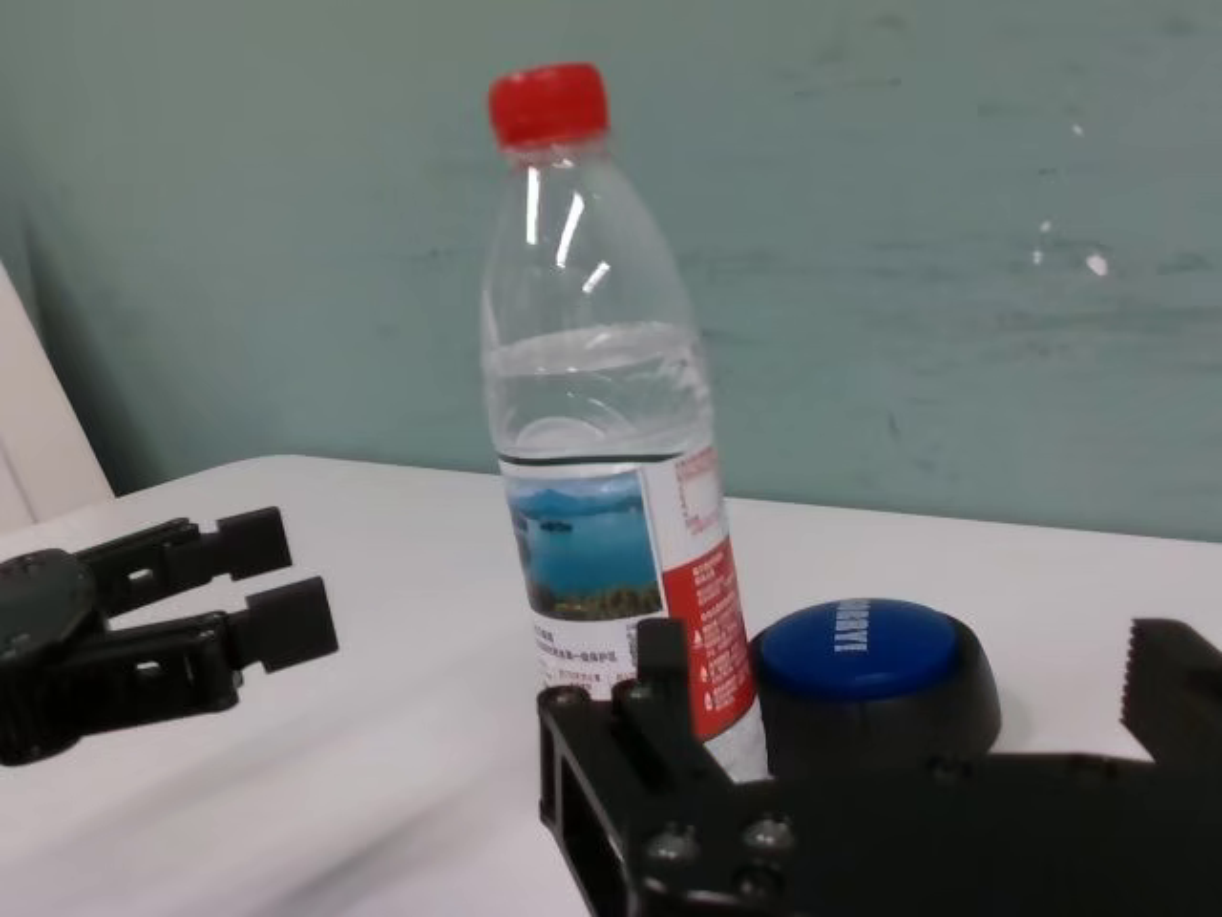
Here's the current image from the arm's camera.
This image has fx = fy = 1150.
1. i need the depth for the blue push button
~0.373 m.
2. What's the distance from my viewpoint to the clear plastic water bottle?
~0.305 m.
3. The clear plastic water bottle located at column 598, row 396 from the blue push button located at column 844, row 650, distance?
~0.129 m.
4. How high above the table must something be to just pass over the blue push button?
~0.042 m.
